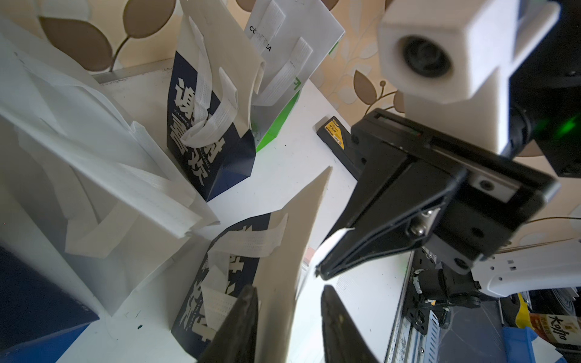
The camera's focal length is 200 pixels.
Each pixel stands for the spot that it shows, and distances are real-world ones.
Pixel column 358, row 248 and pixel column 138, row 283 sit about eighteen centimetres from each other.
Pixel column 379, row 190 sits twelve centimetres from the camera.
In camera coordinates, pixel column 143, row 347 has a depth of twenty-five centimetres.
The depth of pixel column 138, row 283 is seventeen centimetres.
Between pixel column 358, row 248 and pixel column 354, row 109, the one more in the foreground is pixel column 358, row 248.
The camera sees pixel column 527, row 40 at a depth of seven centimetres.
